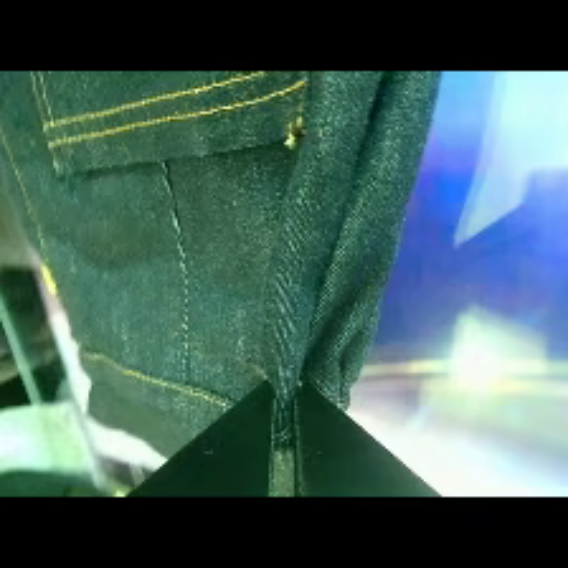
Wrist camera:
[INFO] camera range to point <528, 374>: 0.171m
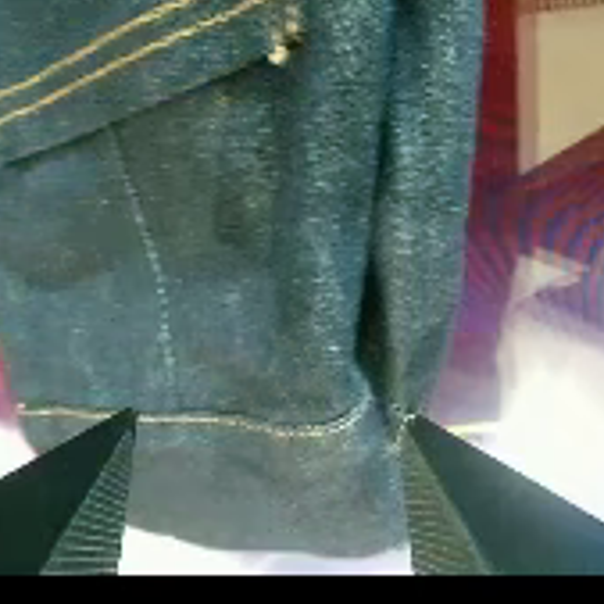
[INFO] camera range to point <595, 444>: 0.193m
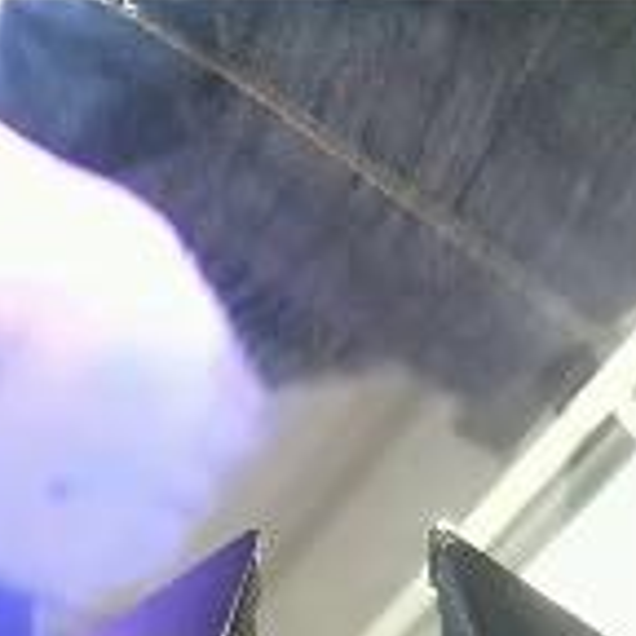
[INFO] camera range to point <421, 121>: 0.304m
